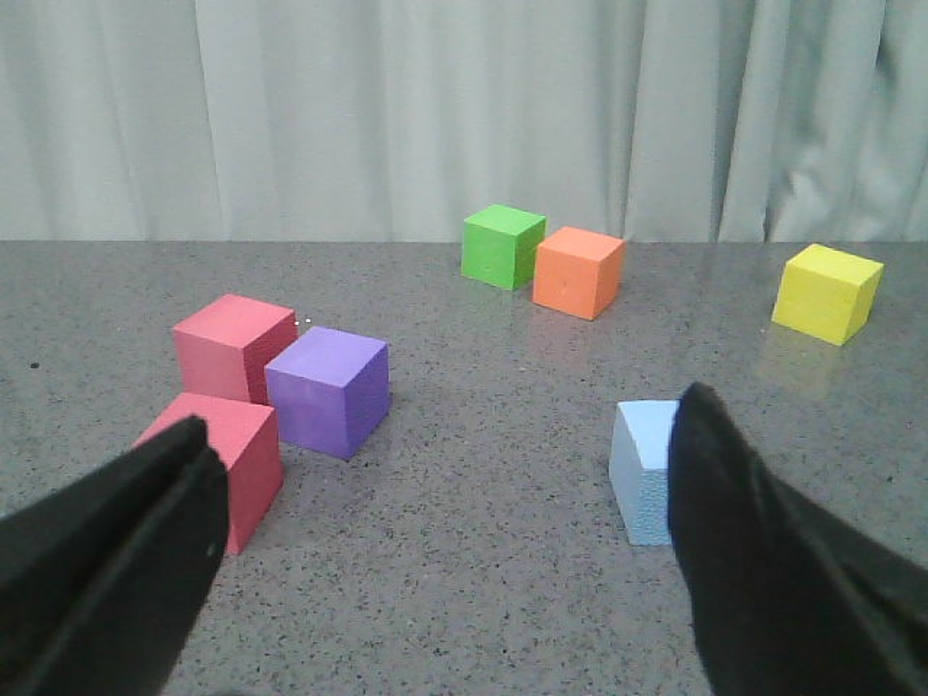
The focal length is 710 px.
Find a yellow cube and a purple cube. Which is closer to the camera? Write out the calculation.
Yellow cube: pixel (827, 296), depth ≈ 61.0 cm
Purple cube: pixel (329, 380), depth ≈ 45.4 cm
Comparison: 45.4 < 61.0
Answer: purple cube
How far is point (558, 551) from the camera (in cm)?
41.4
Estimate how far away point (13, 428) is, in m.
0.504
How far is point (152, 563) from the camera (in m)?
0.081
